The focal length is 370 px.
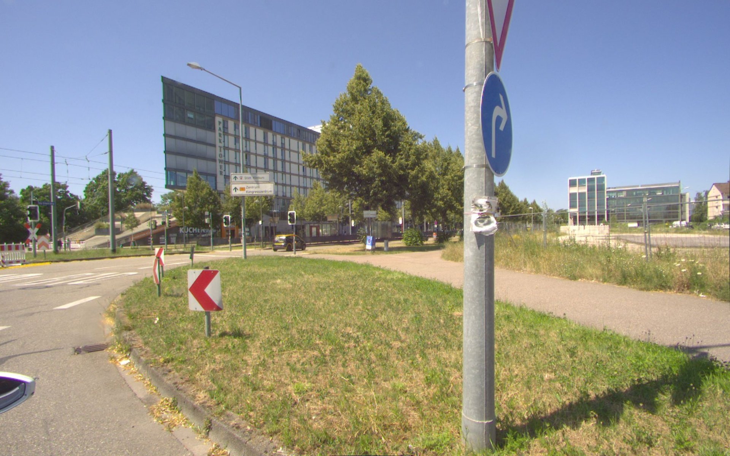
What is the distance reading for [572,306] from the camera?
707 centimetres

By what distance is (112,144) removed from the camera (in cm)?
2681

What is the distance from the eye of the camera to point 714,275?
734 cm

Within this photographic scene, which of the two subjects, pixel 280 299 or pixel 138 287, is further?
pixel 138 287

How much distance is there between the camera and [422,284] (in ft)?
30.8

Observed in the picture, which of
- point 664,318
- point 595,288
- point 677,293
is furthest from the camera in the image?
point 595,288

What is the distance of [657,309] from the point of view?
657cm

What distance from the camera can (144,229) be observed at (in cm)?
6407

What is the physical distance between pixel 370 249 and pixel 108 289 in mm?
17888

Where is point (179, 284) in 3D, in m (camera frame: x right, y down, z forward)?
(-4.76, 1.23, 9.55)

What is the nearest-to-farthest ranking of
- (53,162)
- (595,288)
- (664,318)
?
(664,318)
(595,288)
(53,162)

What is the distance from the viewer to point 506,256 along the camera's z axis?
13.6 metres

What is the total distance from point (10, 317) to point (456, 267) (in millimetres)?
12787

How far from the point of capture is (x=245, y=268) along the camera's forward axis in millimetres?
15419

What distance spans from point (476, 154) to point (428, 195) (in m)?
37.9

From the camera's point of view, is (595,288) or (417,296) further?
(595,288)

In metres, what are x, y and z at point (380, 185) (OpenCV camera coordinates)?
(1.10, -3.49, 27.36)

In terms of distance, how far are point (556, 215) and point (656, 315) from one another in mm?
6777

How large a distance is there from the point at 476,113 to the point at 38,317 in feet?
27.4

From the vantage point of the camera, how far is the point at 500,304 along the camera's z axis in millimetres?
7009

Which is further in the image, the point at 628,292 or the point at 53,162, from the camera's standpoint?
the point at 53,162

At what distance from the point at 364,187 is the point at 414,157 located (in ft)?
14.1

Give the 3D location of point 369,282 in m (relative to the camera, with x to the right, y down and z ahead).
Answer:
(0.12, 1.23, 10.03)
